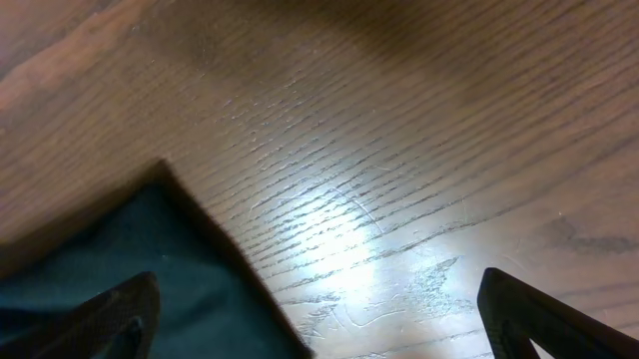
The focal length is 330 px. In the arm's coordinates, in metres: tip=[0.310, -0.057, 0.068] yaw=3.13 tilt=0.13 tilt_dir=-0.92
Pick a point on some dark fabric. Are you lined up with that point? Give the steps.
Dark fabric: pixel (218, 324)
Where the gripper would land: (330, 194)
Gap right in the image ≈ -0.071 m
Gap up in the image ≈ -0.093 m
Image right, in the arm's axes = (cos(yaw), sin(yaw)) = (cos(3.13), sin(3.13)) = (-1.000, 0.012)
Image up, in the arm's axes = (-sin(yaw), cos(yaw)) = (-0.012, -1.000)
Move = gap right × image right + gap up × image up = -0.071 × (-1.000, 0.012) + (-0.093) × (-0.012, -1.000) = (0.072, 0.092) m
Target = tip + move = (0.310, -0.057) + (0.072, 0.092) = (0.382, 0.035) m
Length of the move = √(0.072² + 0.092²) = 0.117 m
Lined up (within 0.02 m)? 0.117 ≥ 0.02, so no
